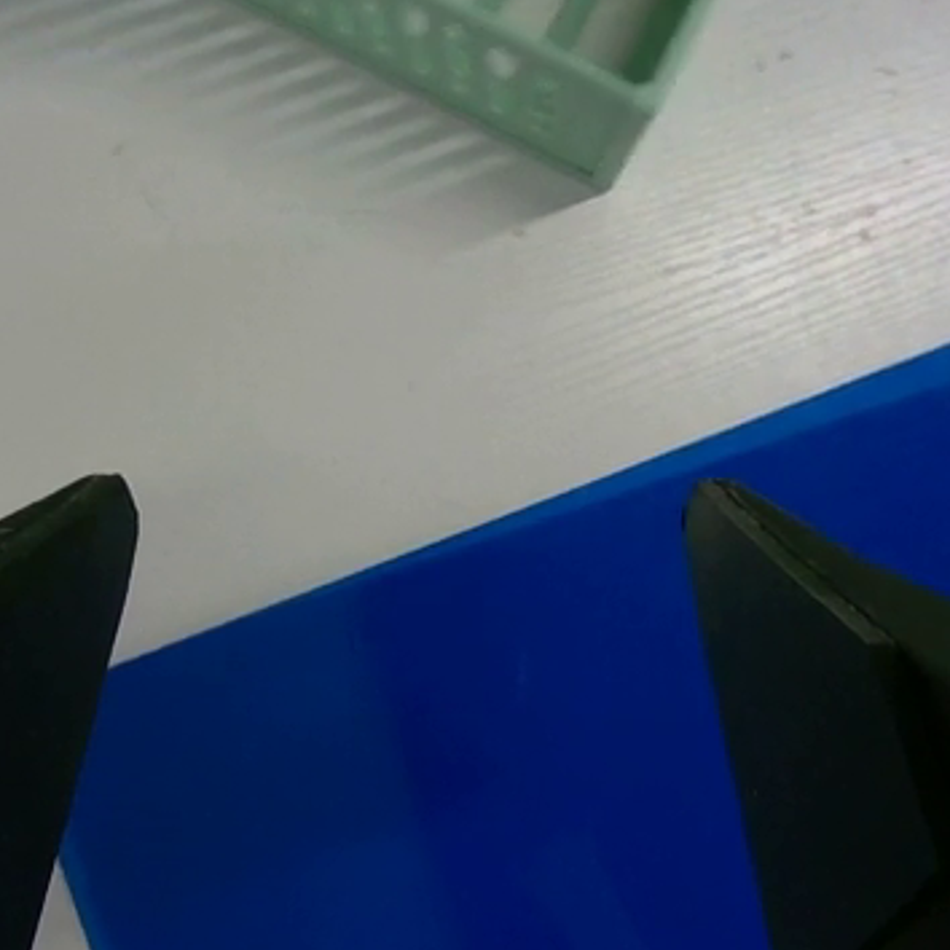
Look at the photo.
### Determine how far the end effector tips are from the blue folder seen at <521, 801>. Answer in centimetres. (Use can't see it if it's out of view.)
19.2 centimetres

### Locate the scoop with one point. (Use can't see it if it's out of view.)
can't see it

